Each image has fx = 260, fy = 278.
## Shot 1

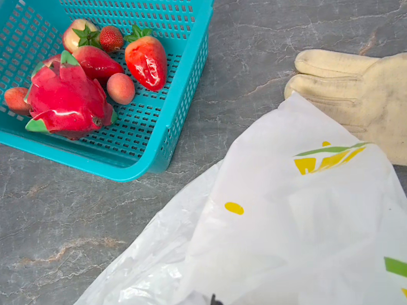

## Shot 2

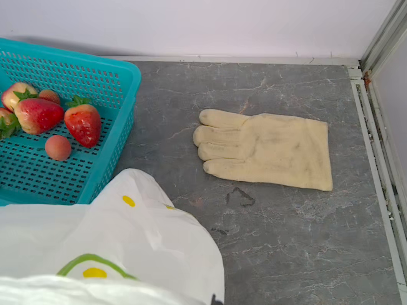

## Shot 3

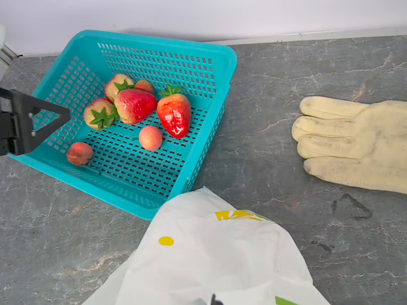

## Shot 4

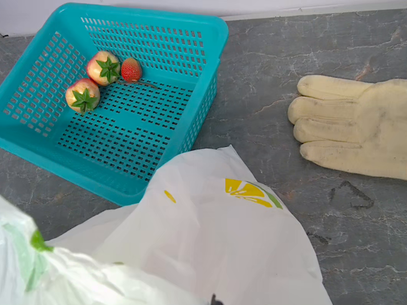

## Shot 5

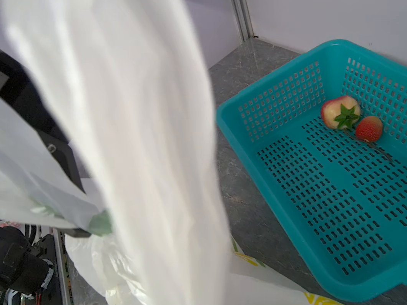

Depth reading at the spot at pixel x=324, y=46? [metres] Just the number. 0.474
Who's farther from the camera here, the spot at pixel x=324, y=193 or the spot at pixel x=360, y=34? spot at pixel x=360, y=34
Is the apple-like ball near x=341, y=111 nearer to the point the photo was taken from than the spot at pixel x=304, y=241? No
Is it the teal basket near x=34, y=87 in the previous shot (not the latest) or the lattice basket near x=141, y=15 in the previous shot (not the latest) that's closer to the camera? lattice basket
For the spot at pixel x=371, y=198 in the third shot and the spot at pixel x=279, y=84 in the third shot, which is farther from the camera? spot at pixel x=279, y=84 in the third shot
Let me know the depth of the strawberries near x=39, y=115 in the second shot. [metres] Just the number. 0.473
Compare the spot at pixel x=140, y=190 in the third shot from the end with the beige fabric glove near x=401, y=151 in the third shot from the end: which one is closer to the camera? beige fabric glove near x=401, y=151 in the third shot from the end
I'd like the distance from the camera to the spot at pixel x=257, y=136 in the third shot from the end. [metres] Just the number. 0.435
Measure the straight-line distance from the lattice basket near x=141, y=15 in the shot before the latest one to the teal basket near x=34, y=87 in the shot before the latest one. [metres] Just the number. 0.233
